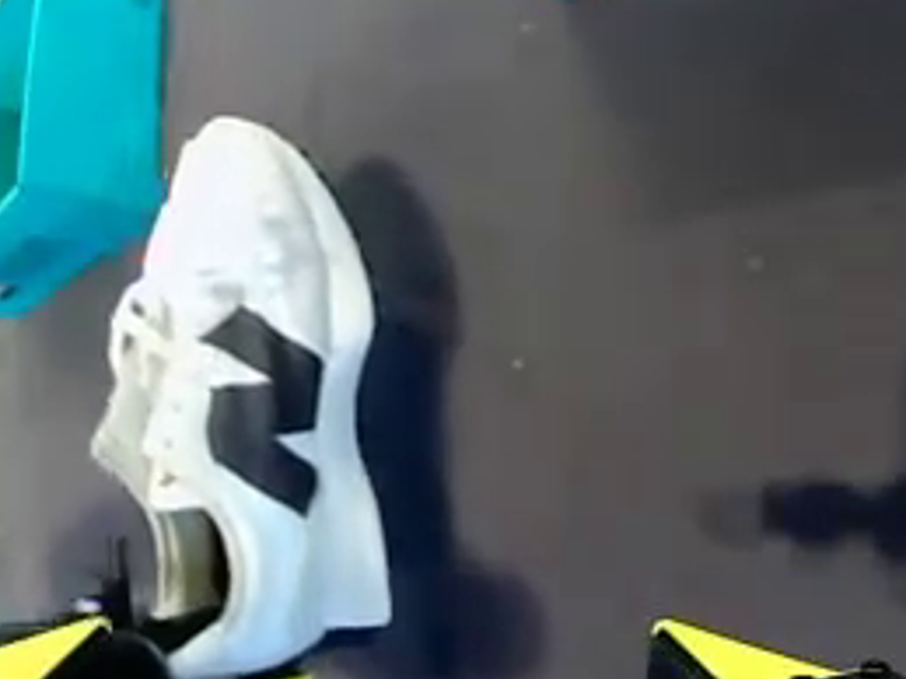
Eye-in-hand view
If a robot mixed up left and right and fetched what it thought was the left one of the shoebox at 43,180 and the shoe at 246,320 in this image, which would it bring, the shoebox at 43,180 or the shoe at 246,320?
The shoe.
Suppose the shoe at 246,320 and the shoebox at 43,180 were aligned directly in front of the lens, one behind the other. Which would hide the other, the shoe at 246,320 or the shoebox at 43,180?
The shoe.
Which side of the shoe at 246,320 is the shoebox at 43,180 on, right or left?
Left.
